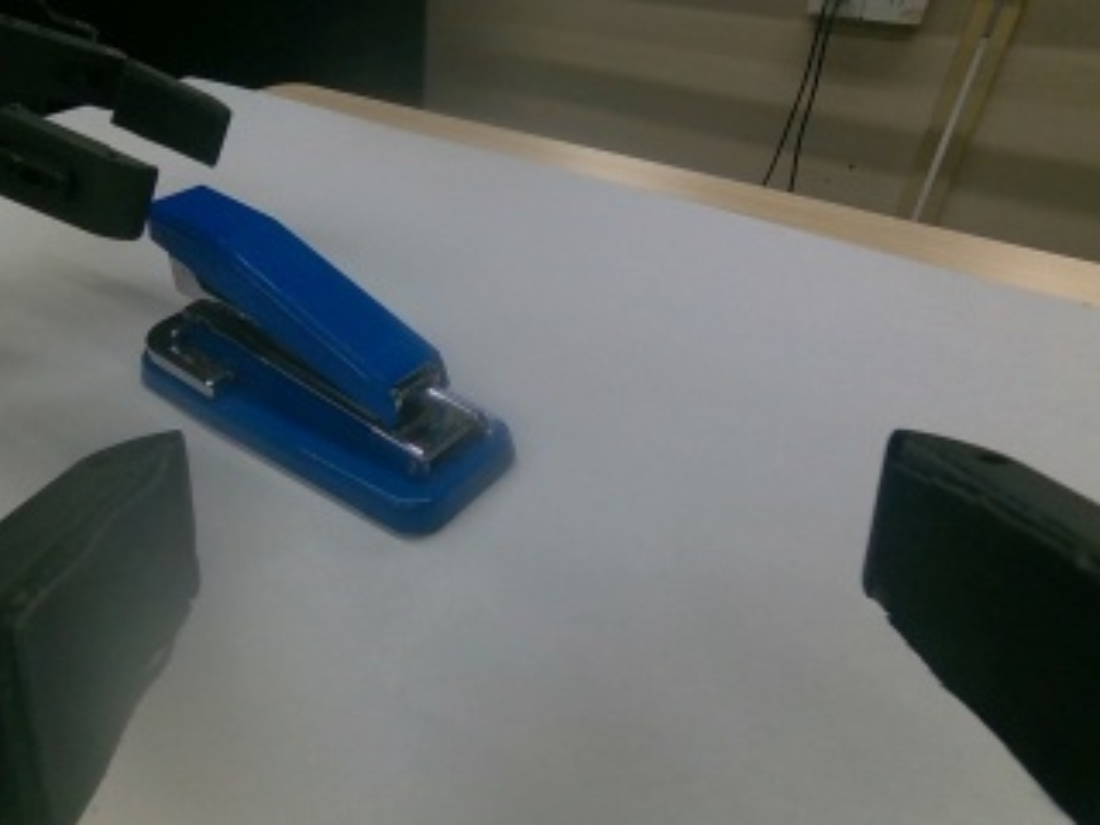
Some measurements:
Camera-to-blue stapler range (cm)? -> The depth is 23 cm.
In the real world, how wide is the blue stapler (cm)? -> The blue stapler: about 6 cm.
